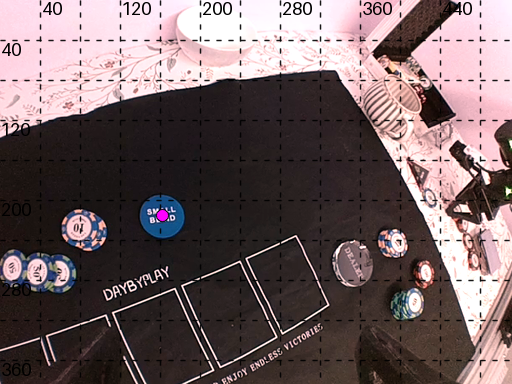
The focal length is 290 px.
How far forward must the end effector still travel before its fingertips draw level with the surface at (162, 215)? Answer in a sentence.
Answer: Measured along the approach axis, the fingertips are short of the surface at (162, 215) by 20.4 cm.
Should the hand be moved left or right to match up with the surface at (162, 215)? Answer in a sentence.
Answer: With respect to the fingers, the surface at (162, 215) is located on the left.
